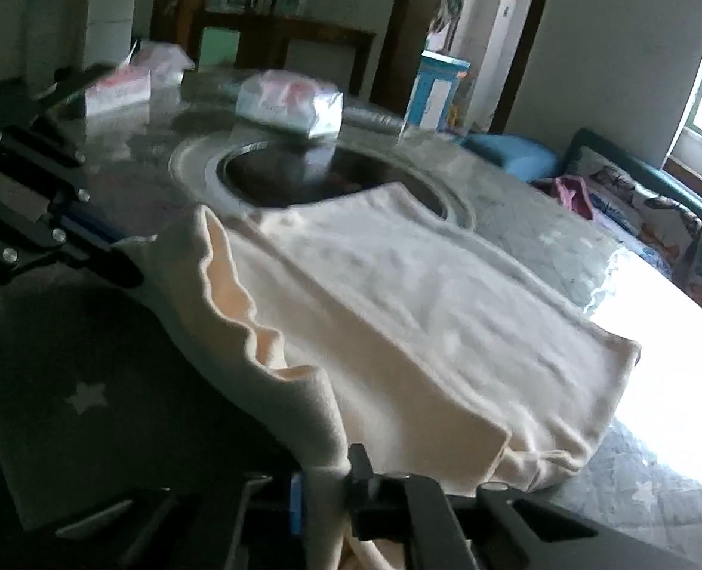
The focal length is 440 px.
Query: Find the distance between the spot at (x=227, y=407) and the camera. Measure in meters. Number only.
Result: 0.20
Query: Find the distance between the spot at (x=473, y=60) and the camera. Measure in meters. Number only.
Result: 3.93
Query: Who's closer to the camera, the spot at (x=656, y=99) or the spot at (x=289, y=66)?
Result: spot at (x=656, y=99)
Query: Can you tell how far the spot at (x=554, y=198) is from the camera (meters)? Number only.
Result: 1.44
Query: Which of the two, the spot at (x=64, y=333) or the spot at (x=108, y=293), is further from the camera?
Result: spot at (x=108, y=293)
